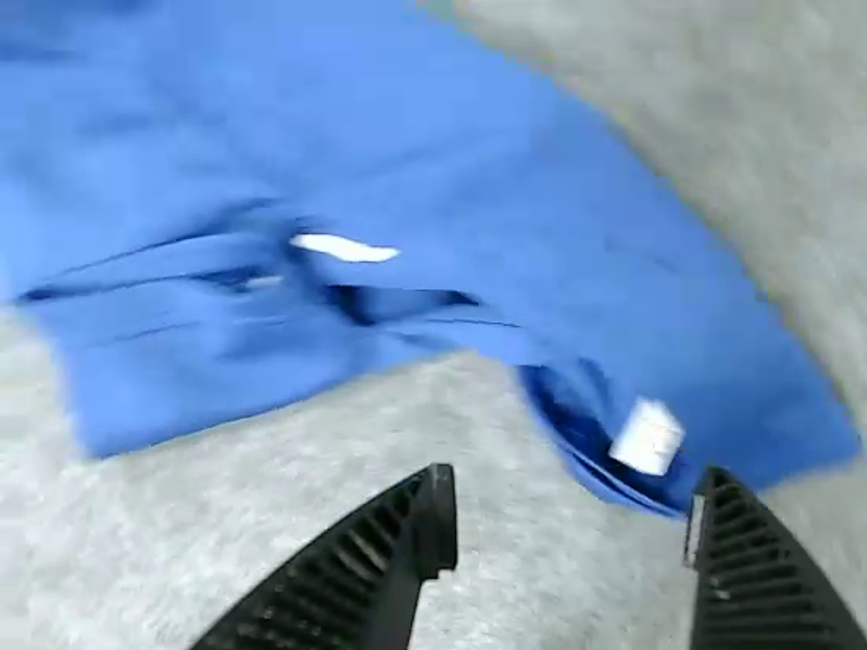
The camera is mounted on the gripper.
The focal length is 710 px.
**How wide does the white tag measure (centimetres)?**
2.1

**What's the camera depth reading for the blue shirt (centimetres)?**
26.4

